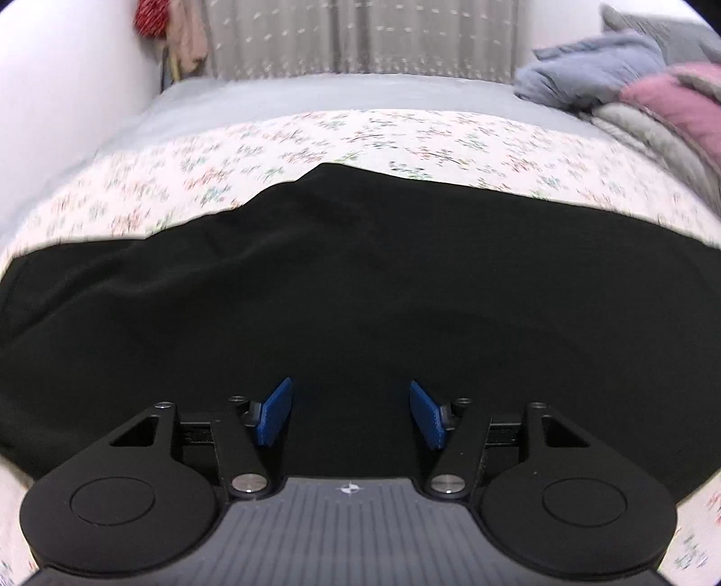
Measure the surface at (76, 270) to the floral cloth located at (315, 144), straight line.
Around 30.6 cm, point to point.
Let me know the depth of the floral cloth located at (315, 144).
I'd say 38.4 cm.
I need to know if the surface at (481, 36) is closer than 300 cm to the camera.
Yes.
